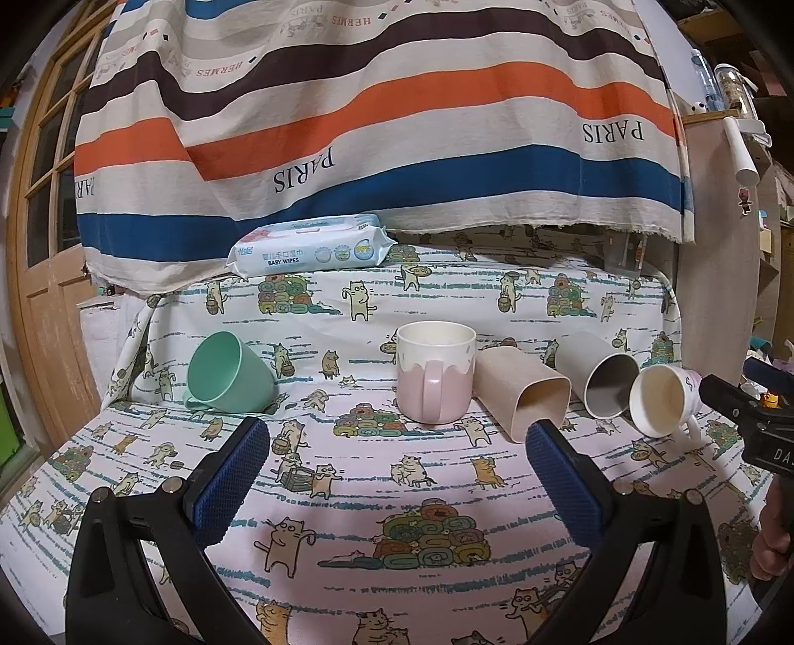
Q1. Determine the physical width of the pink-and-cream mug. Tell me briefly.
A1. Maybe 3.0 in.

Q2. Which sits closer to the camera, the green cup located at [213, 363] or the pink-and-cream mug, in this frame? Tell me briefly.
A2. It's the pink-and-cream mug.

